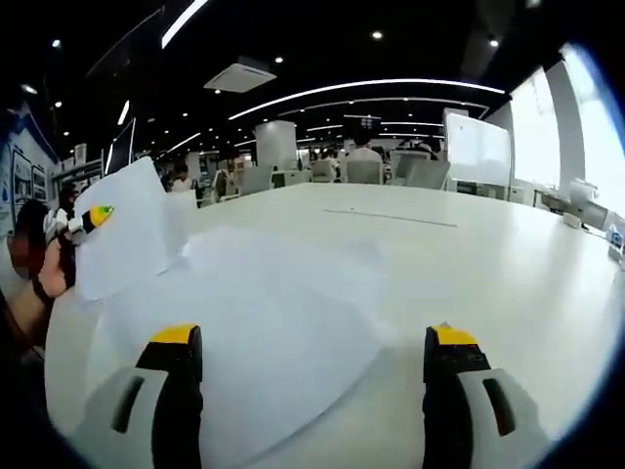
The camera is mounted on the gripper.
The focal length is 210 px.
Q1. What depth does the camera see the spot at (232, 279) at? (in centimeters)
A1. 20.9 cm.

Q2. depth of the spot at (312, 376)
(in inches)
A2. 3.9 in.

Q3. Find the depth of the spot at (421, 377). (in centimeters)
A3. 8.7 cm.

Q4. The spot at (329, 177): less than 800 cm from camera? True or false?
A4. True.

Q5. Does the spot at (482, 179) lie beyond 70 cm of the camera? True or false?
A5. True.

